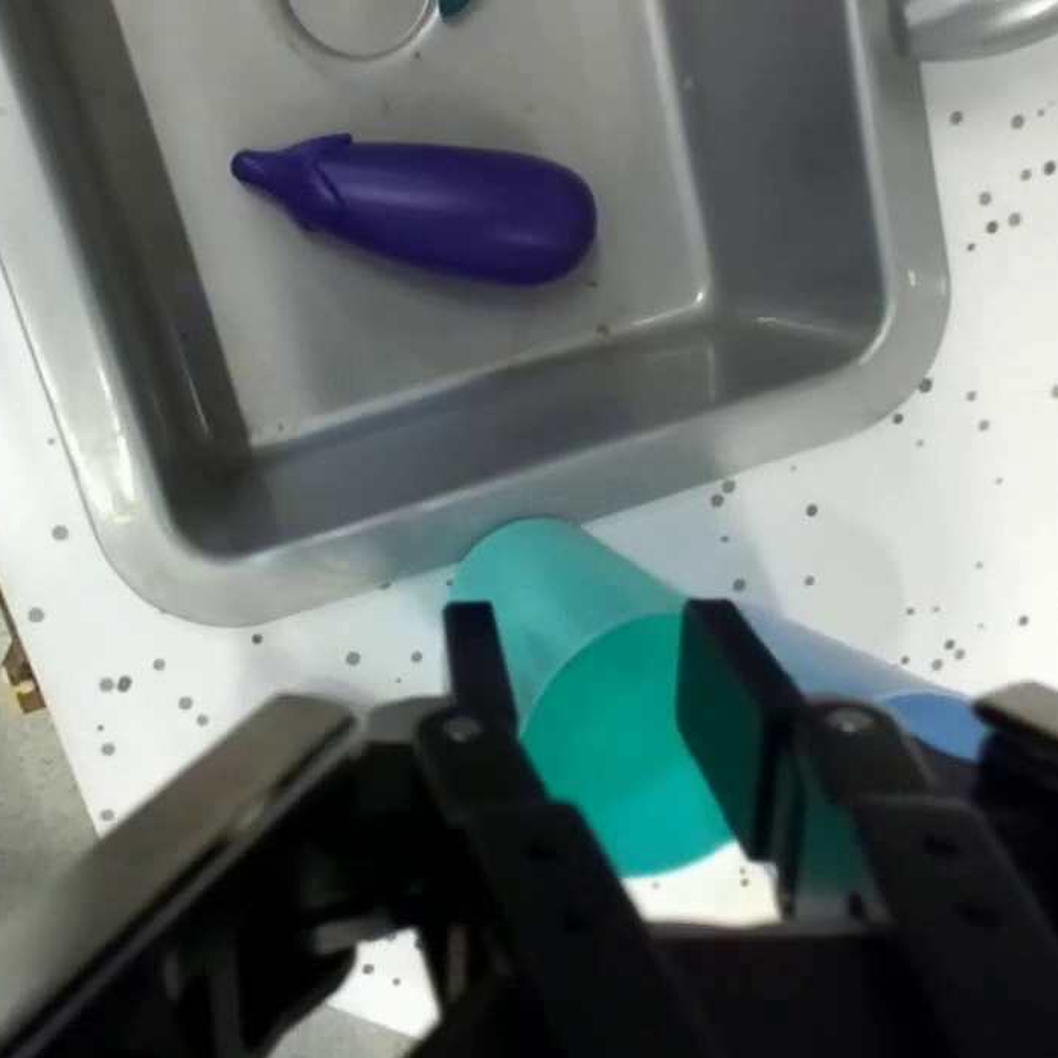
Input: Not the length, the width: how wide is the purple eggplant at [438, 214]? Roughly is fine. Tell me briefly.
Output: Around 3 cm, I'd say.
Input: How far does the purple eggplant at [438, 214] sit from the sink at [392, 564]? Roughly is fine. Tell me briefly.
Output: That's roughly 9 cm.
Input: How long is the purple eggplant at [438, 214] please? Roughly is fine. Tell me briefly.
Output: Probably 8 cm.
